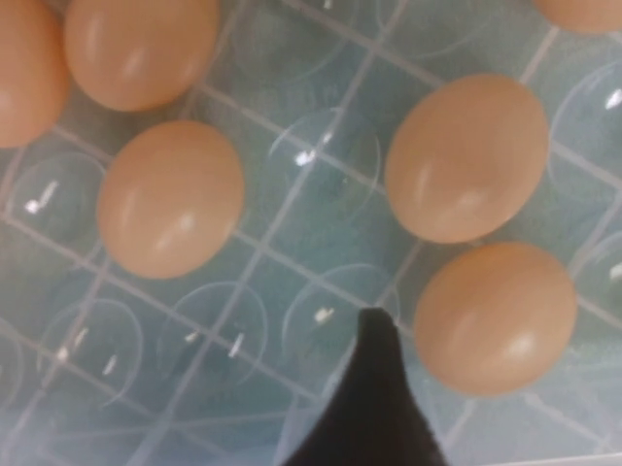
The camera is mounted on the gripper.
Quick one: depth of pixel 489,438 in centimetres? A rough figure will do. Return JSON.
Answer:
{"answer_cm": 22}
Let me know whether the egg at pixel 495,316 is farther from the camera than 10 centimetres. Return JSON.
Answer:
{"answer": true}
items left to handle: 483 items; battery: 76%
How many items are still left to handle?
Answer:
There are 483 items left to handle.
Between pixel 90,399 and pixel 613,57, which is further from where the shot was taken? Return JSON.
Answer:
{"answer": "pixel 90,399"}
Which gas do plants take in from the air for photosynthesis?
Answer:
Plants take in carbon dioxide for photosynthesis.
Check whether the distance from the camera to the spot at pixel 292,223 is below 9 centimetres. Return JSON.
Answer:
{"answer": false}
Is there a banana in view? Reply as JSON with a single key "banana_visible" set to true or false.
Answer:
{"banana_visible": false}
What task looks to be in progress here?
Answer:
It looks like eggs are being picked from or placed into a clear plastic tray.
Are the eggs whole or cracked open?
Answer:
The eggs in view look whole.
